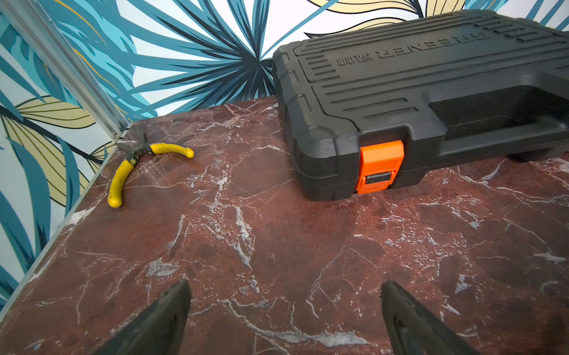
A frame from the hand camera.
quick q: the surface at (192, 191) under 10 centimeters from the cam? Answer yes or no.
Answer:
no
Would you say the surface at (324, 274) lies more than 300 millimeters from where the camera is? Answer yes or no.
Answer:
no
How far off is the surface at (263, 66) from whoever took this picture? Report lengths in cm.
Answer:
38.8 centimeters
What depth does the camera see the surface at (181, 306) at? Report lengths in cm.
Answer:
8.9 centimeters
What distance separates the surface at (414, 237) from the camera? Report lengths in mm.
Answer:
185 millimeters
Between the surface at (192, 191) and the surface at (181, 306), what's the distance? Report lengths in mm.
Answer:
185 millimeters
